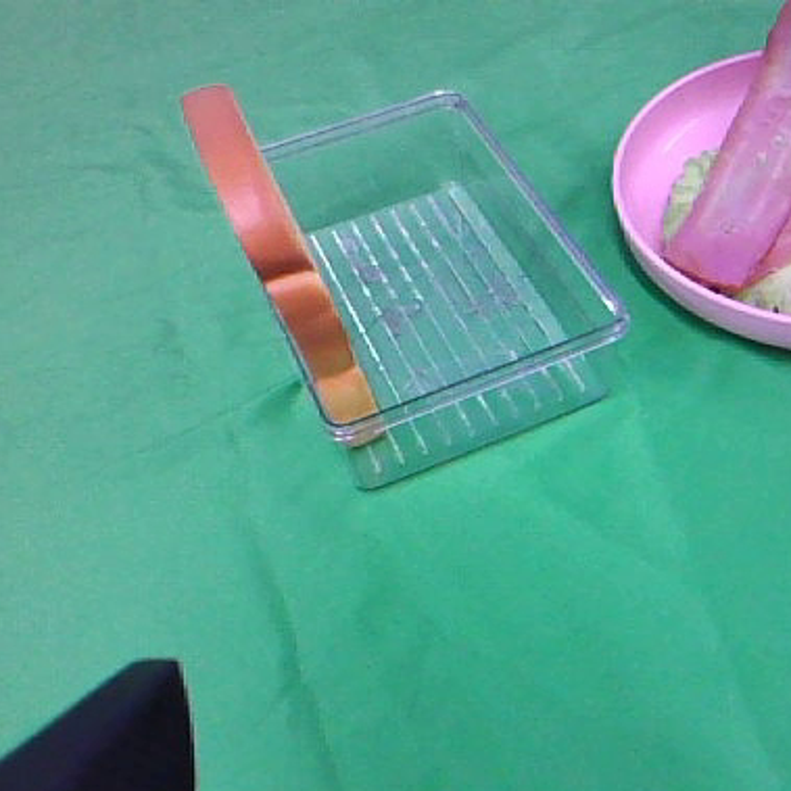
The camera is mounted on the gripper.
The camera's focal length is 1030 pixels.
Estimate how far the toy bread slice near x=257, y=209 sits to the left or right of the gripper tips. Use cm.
Left 8.0 cm
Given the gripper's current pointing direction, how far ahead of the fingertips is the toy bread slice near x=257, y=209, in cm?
26.9 cm
